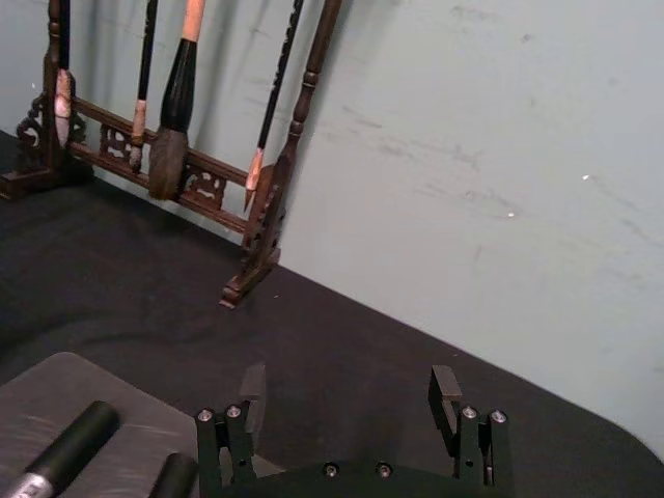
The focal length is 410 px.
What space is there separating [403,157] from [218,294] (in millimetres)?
210

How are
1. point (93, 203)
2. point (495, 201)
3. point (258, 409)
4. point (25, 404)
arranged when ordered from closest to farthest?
point (258, 409) → point (25, 404) → point (495, 201) → point (93, 203)

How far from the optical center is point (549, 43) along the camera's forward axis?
0.30 meters

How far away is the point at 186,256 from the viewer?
0.41m

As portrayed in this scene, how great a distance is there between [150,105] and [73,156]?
9.6 cm

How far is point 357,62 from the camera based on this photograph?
352 mm

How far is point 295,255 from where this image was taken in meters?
0.44

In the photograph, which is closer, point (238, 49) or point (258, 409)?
point (258, 409)

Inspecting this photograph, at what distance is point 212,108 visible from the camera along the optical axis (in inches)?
16.24

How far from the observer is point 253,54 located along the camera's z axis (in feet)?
1.25

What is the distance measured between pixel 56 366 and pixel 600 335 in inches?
17.10

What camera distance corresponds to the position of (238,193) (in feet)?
1.41

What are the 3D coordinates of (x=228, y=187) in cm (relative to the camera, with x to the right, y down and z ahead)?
(-10.7, -6.6, 43.4)

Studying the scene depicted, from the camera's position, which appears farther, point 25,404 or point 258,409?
point 25,404

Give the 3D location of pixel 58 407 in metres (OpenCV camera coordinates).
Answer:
(-0.160, 0.094, 0.240)

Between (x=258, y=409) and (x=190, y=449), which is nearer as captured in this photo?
(x=258, y=409)

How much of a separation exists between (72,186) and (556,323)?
20.68 inches

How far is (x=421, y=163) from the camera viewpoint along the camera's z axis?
36.5cm

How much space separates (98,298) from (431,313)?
303 mm

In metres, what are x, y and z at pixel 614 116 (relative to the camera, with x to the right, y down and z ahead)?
(0.215, -0.100, 0.304)

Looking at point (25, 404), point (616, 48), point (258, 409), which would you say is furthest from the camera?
point (616, 48)

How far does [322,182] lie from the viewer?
40.3cm

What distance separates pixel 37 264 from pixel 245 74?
0.813ft
